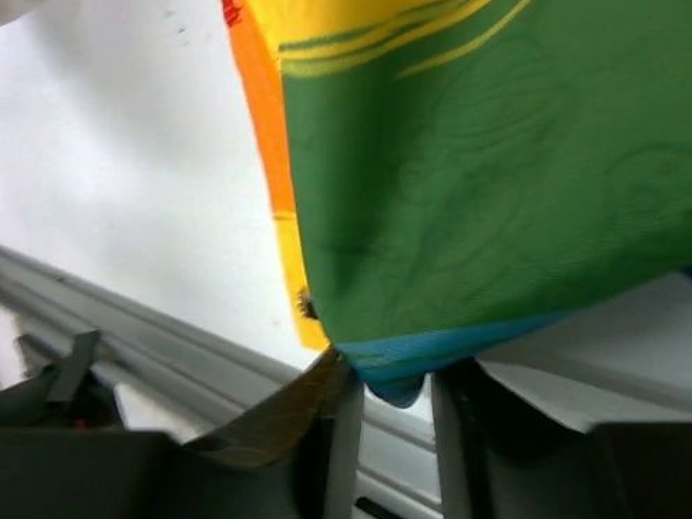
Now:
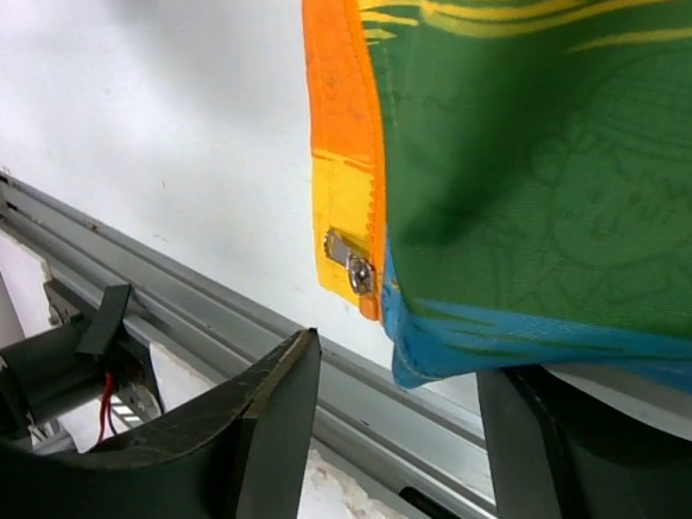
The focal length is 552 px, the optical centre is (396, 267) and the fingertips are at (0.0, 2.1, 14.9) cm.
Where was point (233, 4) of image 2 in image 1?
[151, 55]
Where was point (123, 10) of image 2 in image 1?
[62, 69]
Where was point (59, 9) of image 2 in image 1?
[8, 73]
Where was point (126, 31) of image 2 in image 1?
[66, 88]
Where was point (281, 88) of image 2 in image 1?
[200, 127]
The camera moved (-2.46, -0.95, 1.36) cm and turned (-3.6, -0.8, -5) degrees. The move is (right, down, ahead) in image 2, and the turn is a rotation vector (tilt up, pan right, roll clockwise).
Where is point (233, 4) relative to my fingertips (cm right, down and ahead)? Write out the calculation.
In image 1: (151, 55)
Lens distortion: small
Without the rotation = (151, 55) rotated by (3.6, 0.8, 5) degrees = (175, -5)
Shift in x = 175 - 233 = -58 px
Pixels from centre = 175 - 396 = -221 px
Depth = (focal length × move right - pixels from centre × move ahead) / shift = (552 × (-2.46) - (-221) × 1.36) / (-58) = (-1357.92 - (-300.56)) / (-58) = -1057.36 / (-58) = 18.2 cm
Right of the camera = (x - centre x) × depth / focal length = (233 - 396) × 18.2 / 552 = -5.4 cm
Down from the camera = (y - centre y) × depth / focal length = (4 - 267) × 18.2 / 552 = -8.7 cm
From the fingertips = (right, down, depth) - fingertips = (-5.4, -8.7, 18.2) - (0.0, 2.1, 14.9) = (-5.4, -10.8, 3.3) cm
Between the fingers? no
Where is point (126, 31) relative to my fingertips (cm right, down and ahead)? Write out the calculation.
In image 1: (66, 88)
Lens distortion: small
Without the rotation = (66, 88) rotated by (3.6, 0.8, 5) degrees = (87, 22)
Shift in x = 87 - 126 = -39 px
Pixels from centre = 87 - 396 = -309 px
Depth = (focal length × move right - pixels from centre × move ahead) / shift = (552 × (-2.46) - (-309) × 1.36) / (-39) = (-1357.92 - (-420.24)) / (-39) = -937.68 / (-39) = 24.0 cm
Right of the camera ≈ -12.0 cm
Down from the camera ≈ -10.4 cm
From the fingertips = (right, down, depth) - fingertips = (-12.0, -10.4, 24.0) - (0.0, 2.1, 14.9) = (-12.0, -12.5, 9.1) cm
Between the fingers? no
